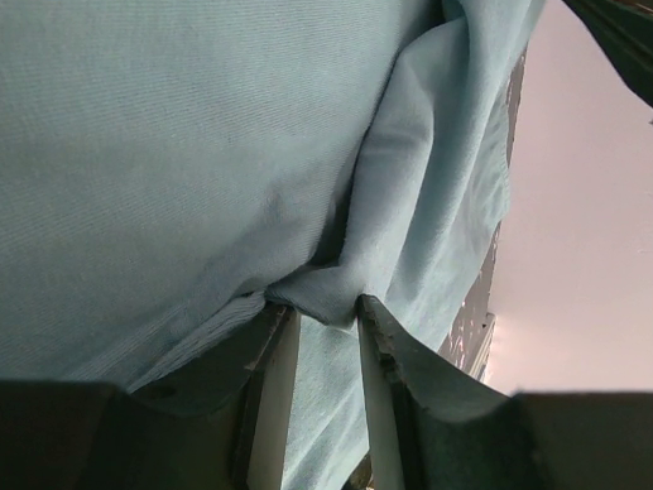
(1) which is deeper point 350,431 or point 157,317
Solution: Point 350,431.
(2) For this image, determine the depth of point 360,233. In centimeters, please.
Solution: 16.2 centimeters.
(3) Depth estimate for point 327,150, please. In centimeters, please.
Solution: 15.4 centimeters.
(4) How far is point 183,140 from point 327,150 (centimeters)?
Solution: 6.0 centimeters.
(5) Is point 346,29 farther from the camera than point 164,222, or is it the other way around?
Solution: Point 346,29.
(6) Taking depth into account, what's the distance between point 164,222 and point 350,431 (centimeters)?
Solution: 14.8 centimeters.
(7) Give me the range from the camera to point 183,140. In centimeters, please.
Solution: 10.2 centimeters.
